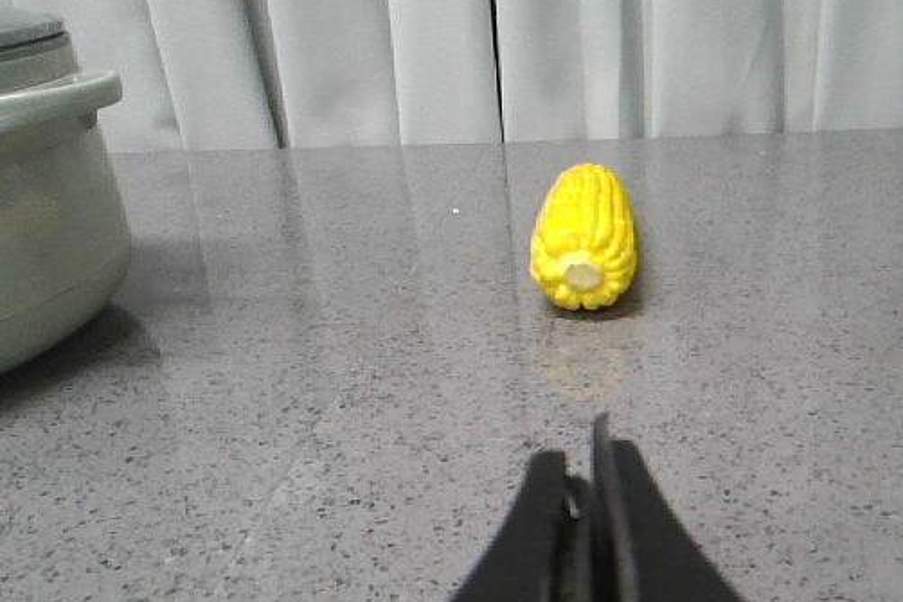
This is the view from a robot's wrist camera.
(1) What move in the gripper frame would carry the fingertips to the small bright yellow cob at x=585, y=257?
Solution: right by 2 mm, down by 65 mm and forward by 282 mm
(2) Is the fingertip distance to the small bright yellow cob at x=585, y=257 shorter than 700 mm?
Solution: yes
